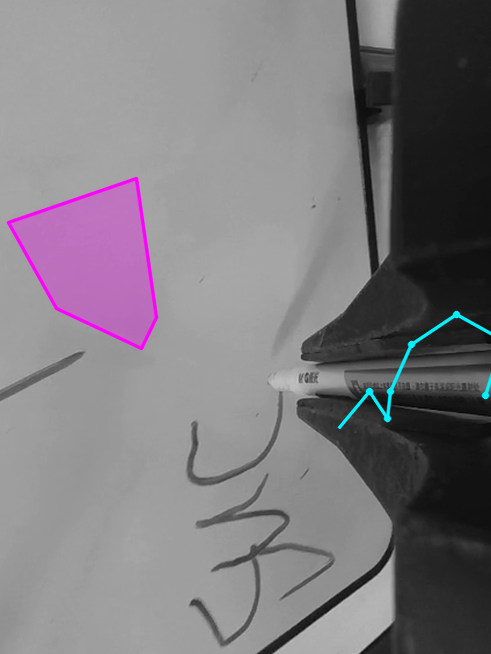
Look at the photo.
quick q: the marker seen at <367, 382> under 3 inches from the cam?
no
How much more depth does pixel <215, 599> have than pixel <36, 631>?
roughly 1.7 inches
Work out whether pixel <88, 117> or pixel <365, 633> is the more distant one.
pixel <365, 633>
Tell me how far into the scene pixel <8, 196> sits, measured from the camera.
roughly 5.9 inches
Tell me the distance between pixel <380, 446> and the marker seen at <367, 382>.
roughly 0.9 inches
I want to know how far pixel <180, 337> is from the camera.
roughly 7.3 inches
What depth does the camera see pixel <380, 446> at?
roughly 3.3 inches
